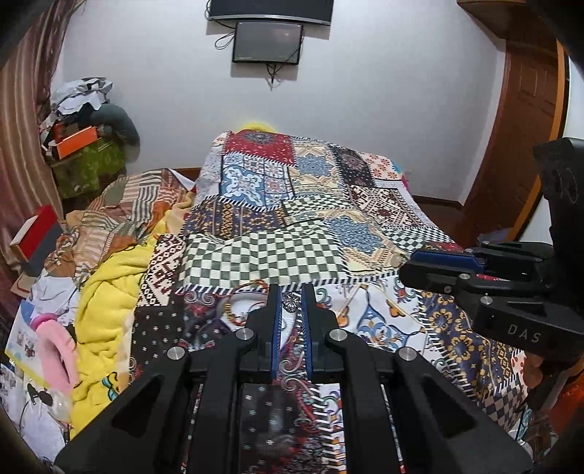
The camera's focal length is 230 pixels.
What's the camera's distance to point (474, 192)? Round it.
approx. 1.66 meters
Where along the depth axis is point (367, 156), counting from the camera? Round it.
approx. 0.86 meters
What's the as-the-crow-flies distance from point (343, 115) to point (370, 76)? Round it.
approx. 0.37 meters
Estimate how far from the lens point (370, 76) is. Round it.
approx. 1.17 meters
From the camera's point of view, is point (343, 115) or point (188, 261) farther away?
point (343, 115)
